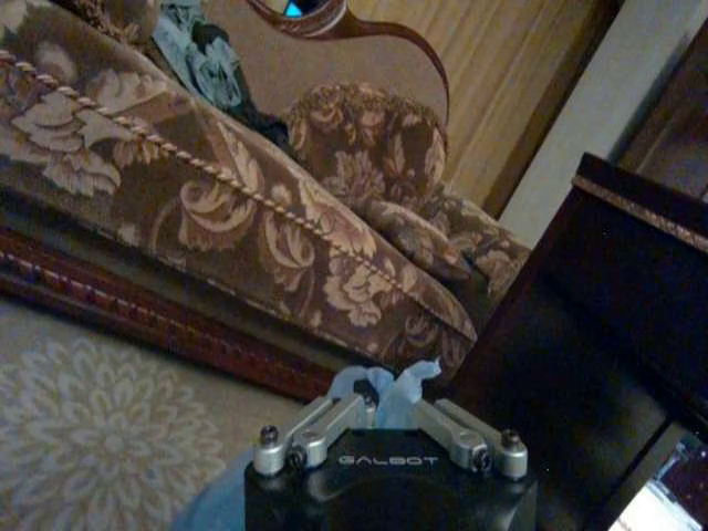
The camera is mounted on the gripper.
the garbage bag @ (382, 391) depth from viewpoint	19.1 centimetres
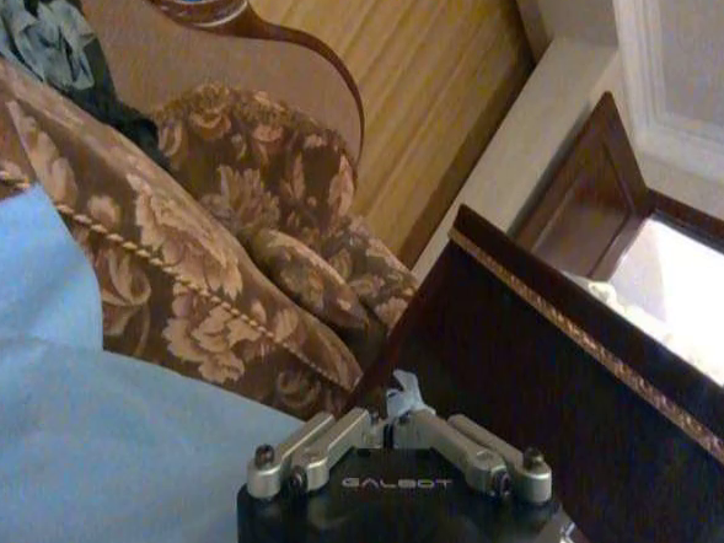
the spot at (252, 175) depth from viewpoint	139.0 centimetres
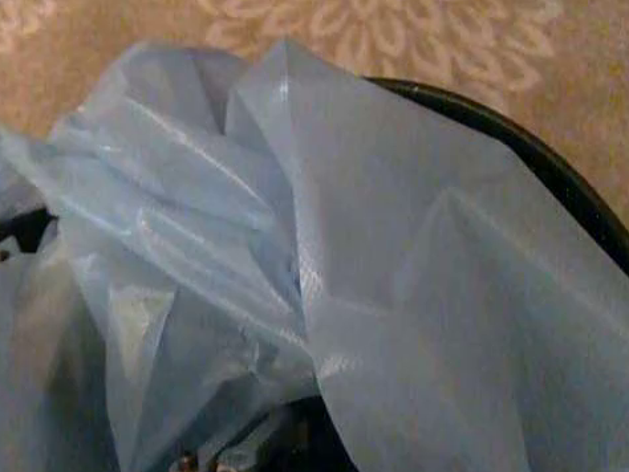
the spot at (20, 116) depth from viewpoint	49.9 centimetres
